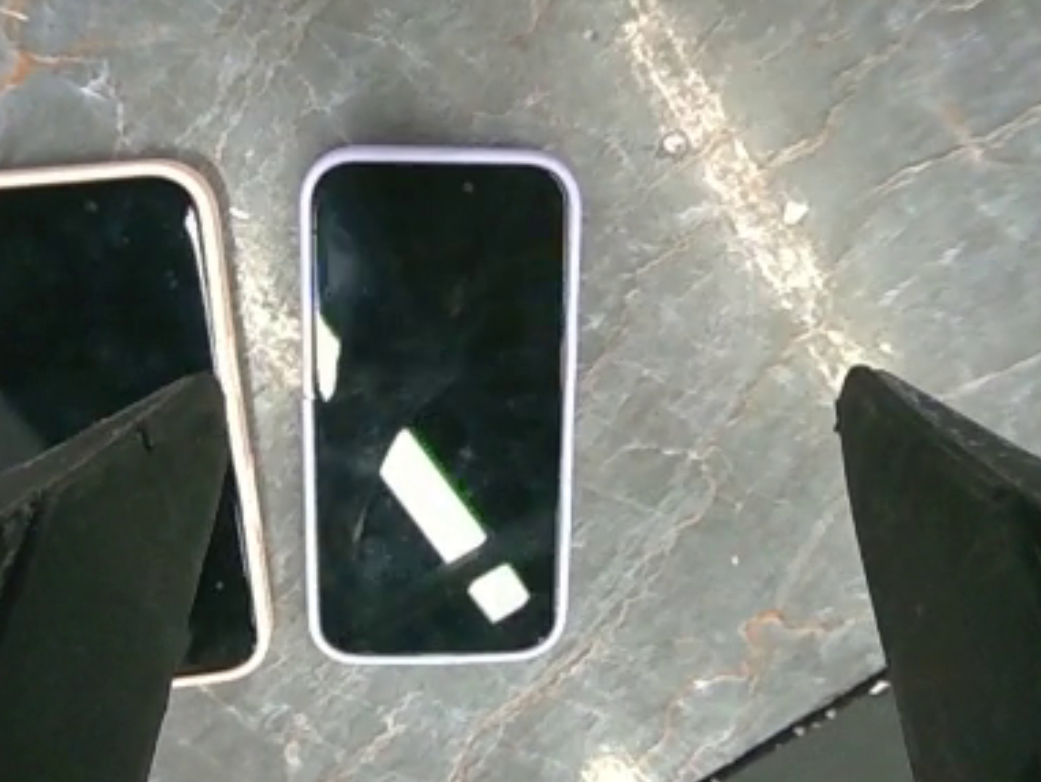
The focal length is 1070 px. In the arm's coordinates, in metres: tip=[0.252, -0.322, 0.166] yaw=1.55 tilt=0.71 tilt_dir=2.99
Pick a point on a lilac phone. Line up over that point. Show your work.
Lilac phone: at (441, 397)
Spot straight below the gripper: (475, 241)
Offset right in the picture ≈ -0.010 m
Offset up in the picture ≈ -0.044 m
Picture right, in the arm's axes = (cos(yaw), sin(yaw)) = (cos(1.55), sin(1.55)) = (0.021, 1.000)
Picture up, in the arm's axes = (-sin(yaw), cos(yaw)) = (-1.000, 0.021)
Move = offset right · picture right + offset up · picture up = -0.010 · (0.021, 1.000) + (-0.044) · (-1.000, 0.021) = (0.044, -0.011) m
Target = tip + move = (0.252, -0.322) + (0.044, -0.011) = (0.296, -0.333) m
Distance to move = √(0.044² + (-0.011)²) = 0.045 m
Lined up before moving (within 0.02 m)? 0.045 ≥ 0.02, so no
